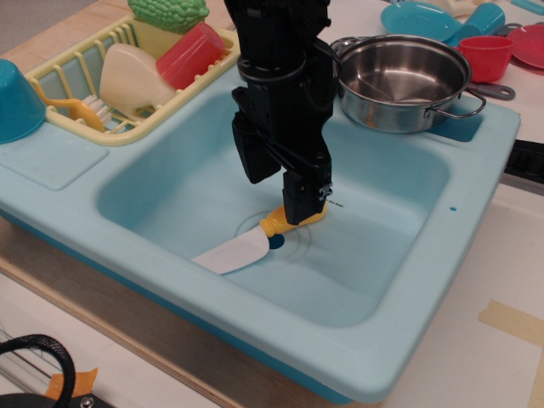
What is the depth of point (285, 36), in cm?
27.5
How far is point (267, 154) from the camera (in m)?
0.379
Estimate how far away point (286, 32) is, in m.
0.274
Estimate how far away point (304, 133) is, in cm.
31.8
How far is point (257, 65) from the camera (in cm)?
29.2
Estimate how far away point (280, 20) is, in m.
0.265
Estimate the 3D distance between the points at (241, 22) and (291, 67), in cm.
3.6
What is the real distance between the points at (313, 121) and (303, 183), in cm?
4.2
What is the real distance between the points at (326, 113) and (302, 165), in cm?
4.1
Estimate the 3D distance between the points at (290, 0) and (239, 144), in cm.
13.0
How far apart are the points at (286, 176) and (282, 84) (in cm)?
5.6
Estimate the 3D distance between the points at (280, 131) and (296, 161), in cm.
2.4
